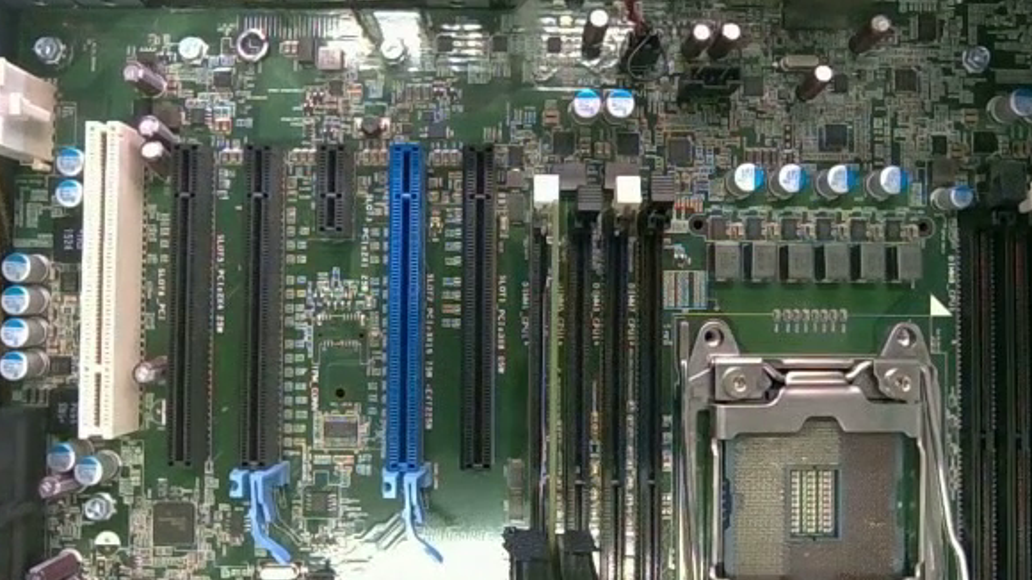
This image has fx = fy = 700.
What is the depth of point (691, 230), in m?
0.206
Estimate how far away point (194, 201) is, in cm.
20.1
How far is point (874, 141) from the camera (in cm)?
20.7
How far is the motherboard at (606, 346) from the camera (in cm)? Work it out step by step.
Real span ≈ 27.1 cm
Edges: (27, 359), (957, 339)
Span in the image = √((957 - 27)² + (359 - 339)²) = 930 px
Depth = focal length × real span / span in the image = 700 × 27.1 / 930 = 20.4 cm
